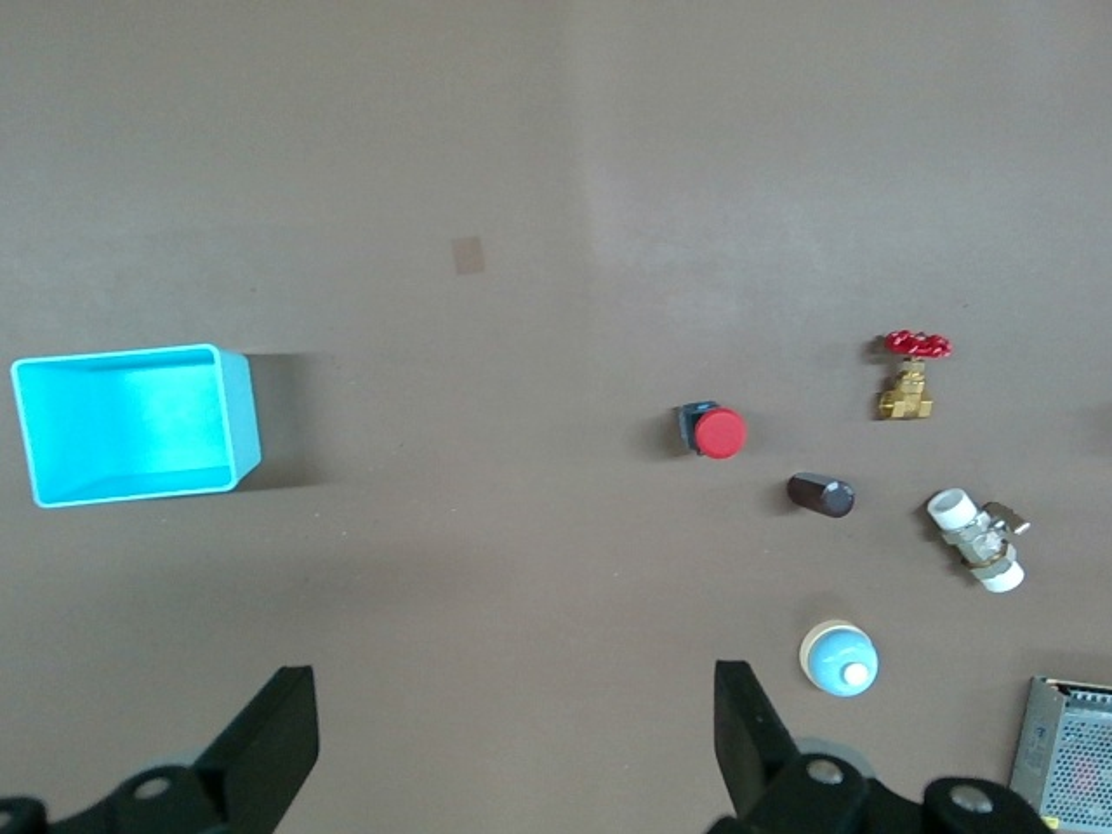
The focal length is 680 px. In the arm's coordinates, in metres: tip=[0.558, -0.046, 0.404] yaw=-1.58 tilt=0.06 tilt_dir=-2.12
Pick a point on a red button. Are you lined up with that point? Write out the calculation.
Red button: pixel (720, 430)
Spot straight below the gripper: (525, 441)
Gap right in the picture ≈ 0.147 m
Gap up in the picture ≈ 0.014 m
Picture right, in the arm's axes = (cos(yaw), sin(yaw)) = (cos(-1.58), sin(-1.58)) = (-0.009, -1.000)
Picture up, in the arm's axes = (-sin(yaw), cos(yaw)) = (1.000, -0.009)
Move = gap right × picture right + gap up × picture up = 0.147 × (-0.009, -1.000) + 0.014 × (1.000, -0.009) = (0.013, -0.147) m
Goal = tip + move = (0.558, -0.046) + (0.013, -0.147) = (0.571, -0.193) m
Distance to move = √(0.013² + (-0.147)²) = 0.148 m
Lined up (within 0.02 m)? 0.148 ≥ 0.02, so no
